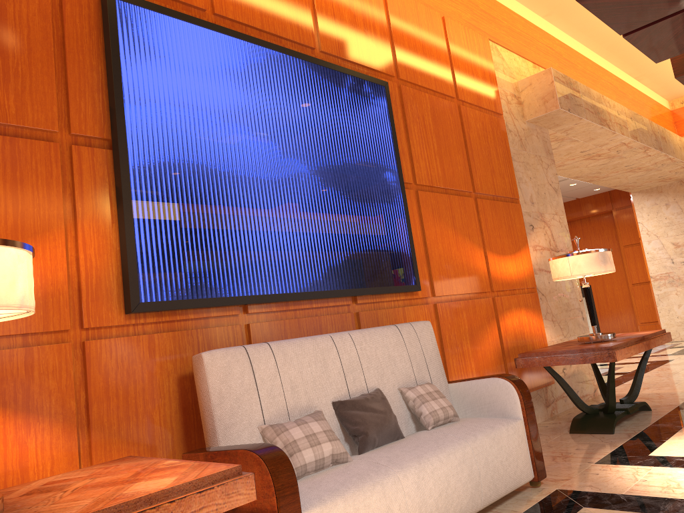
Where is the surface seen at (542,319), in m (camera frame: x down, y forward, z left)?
(0.75, 5.13, -1.74)

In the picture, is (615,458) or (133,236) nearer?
(133,236)

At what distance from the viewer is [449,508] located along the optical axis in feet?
8.17

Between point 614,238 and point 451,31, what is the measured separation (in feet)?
30.6

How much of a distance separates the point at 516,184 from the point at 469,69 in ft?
3.61

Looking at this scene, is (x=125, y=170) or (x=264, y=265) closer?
(x=125, y=170)

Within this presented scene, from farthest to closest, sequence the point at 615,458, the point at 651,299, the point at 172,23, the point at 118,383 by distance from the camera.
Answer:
the point at 651,299 → the point at 615,458 → the point at 172,23 → the point at 118,383

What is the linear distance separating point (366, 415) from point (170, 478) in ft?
4.08

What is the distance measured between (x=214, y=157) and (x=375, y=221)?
1.19m

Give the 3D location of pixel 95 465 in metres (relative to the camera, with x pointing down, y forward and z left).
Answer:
(0.80, 2.03, 0.84)

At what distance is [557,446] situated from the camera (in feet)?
12.9

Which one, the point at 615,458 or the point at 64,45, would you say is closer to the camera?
the point at 64,45

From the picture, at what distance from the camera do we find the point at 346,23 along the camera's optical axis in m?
3.98

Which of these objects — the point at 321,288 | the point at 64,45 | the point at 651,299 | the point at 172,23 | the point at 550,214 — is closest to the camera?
the point at 64,45

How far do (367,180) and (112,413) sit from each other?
6.65ft

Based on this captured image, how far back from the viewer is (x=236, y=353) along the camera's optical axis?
2.50m

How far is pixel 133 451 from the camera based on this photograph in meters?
2.34

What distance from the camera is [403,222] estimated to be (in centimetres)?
388

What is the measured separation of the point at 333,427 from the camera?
268 centimetres

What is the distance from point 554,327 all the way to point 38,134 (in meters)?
4.51

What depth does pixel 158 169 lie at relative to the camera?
8.65ft

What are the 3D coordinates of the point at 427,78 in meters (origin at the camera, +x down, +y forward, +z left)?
(-1.20, 4.60, -0.67)

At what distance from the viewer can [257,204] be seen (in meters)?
3.01
